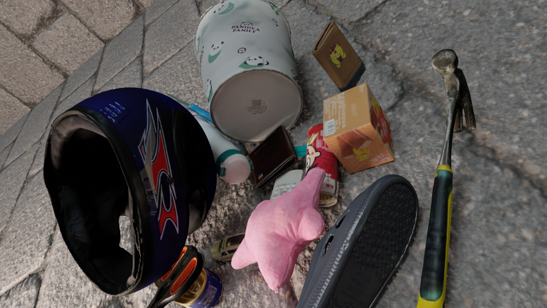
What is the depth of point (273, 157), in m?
0.74
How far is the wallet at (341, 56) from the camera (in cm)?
75.6
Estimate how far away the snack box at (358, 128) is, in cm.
62.2
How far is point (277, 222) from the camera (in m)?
0.53
